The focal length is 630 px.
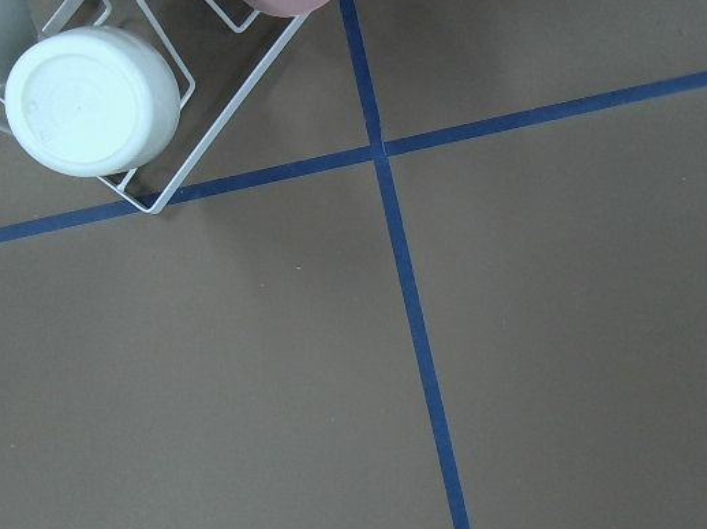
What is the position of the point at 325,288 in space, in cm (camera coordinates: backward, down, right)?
(-40.9, 1.5, -1.8)

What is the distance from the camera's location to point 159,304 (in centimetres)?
41.2

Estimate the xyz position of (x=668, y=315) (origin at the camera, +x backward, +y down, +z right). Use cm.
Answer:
(-40.3, 3.2, 19.8)

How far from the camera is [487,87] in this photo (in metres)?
0.408

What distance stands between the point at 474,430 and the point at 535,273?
10.7 cm

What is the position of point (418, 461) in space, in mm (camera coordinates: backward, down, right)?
(-406, 125, 41)

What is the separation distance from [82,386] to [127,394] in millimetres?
30

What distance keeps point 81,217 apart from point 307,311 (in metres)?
0.161

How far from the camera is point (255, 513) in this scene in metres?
0.408

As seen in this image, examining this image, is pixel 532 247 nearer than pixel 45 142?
No

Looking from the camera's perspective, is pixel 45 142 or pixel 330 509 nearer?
pixel 45 142

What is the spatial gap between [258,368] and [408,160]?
16.6 centimetres

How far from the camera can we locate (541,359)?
405mm

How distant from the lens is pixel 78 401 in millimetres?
413

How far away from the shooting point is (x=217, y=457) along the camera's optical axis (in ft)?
1.344

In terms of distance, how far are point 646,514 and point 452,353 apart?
0.157m

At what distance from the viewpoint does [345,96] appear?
1.347 feet

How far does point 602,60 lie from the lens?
40.6cm

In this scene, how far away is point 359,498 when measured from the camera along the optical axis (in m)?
0.407

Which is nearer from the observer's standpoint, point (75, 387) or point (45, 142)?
point (45, 142)

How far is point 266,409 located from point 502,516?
16.4 cm
